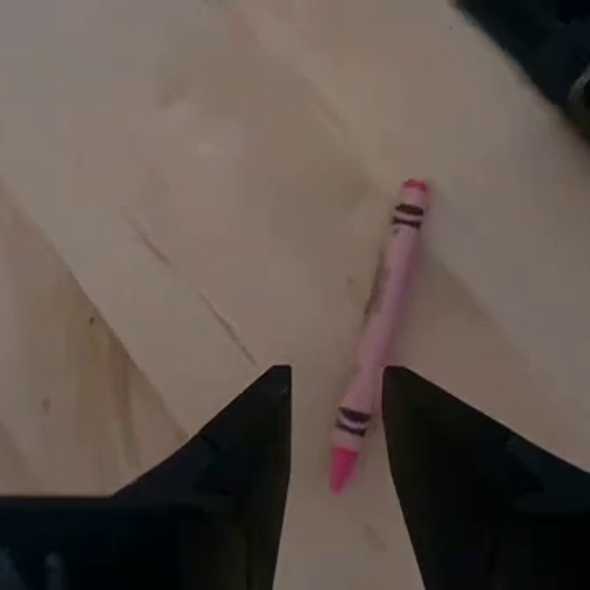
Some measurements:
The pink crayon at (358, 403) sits 4.5 centimetres from the gripper's fingertips.
